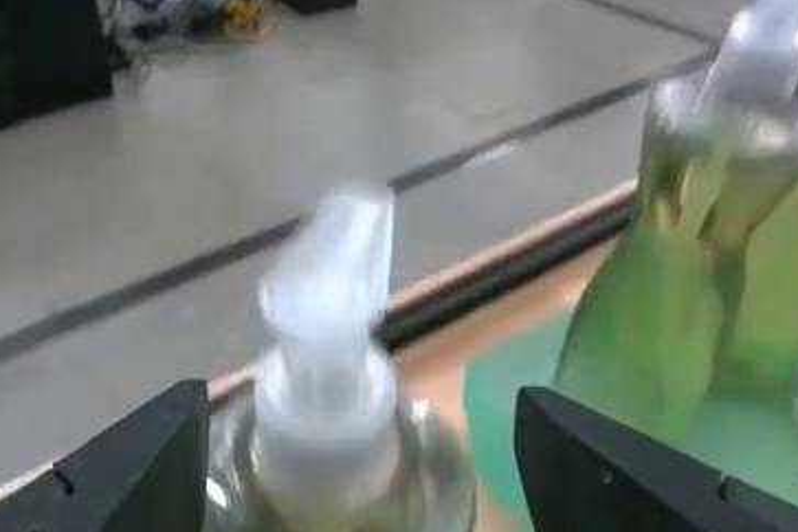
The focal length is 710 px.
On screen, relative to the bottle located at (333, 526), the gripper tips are higher.
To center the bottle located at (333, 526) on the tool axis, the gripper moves 1 cm to the left and 3 cm down.
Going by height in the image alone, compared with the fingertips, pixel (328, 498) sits lower.
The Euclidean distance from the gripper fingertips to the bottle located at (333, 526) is 3 cm.
